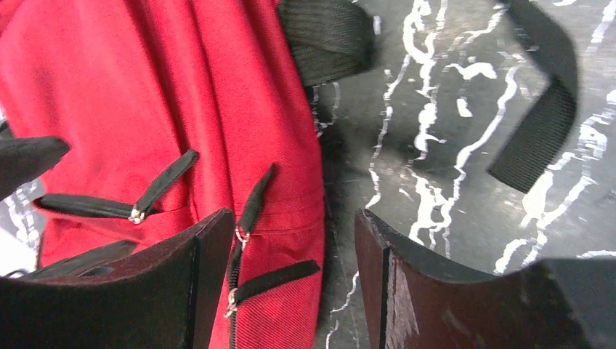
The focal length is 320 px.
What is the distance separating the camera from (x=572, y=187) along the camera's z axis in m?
0.166

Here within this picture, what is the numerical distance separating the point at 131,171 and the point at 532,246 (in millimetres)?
246

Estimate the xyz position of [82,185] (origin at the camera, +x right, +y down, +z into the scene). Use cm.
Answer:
(-19.8, 0.6, 27.3)

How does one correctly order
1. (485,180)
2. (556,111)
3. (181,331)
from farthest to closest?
(485,180)
(556,111)
(181,331)

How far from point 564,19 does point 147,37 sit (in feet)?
0.686

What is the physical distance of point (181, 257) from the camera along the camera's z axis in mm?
87

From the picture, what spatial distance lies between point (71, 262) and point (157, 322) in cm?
10.4

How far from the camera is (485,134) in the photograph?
176 millimetres

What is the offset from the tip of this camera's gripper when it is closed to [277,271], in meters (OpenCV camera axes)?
(-0.009, 0.032, 0.018)

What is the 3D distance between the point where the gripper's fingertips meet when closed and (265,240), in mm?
33

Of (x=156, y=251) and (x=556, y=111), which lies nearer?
(x=156, y=251)

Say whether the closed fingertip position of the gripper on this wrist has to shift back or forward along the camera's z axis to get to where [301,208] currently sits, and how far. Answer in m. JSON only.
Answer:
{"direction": "forward", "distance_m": 0.027}

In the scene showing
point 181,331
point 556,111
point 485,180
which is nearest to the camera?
point 181,331

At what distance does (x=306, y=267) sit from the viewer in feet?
0.563

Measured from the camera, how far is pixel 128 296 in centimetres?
6.1

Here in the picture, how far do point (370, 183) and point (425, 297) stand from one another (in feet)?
0.519

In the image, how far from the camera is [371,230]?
0.358 feet

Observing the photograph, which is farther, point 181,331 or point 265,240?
point 265,240

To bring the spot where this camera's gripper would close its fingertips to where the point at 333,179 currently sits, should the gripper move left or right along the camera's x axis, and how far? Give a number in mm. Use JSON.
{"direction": "right", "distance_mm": 26}

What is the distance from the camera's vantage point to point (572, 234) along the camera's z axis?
17.2cm

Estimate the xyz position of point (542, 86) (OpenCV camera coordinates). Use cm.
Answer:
(11.9, -4.6, 15.8)

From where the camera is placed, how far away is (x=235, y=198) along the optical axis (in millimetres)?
181

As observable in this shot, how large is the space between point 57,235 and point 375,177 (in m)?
0.314

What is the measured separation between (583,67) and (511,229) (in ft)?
0.301

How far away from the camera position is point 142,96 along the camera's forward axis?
0.176 metres

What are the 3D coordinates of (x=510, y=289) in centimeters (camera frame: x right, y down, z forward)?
(2.7, 1.5, 4.1)

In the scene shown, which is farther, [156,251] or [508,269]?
[508,269]
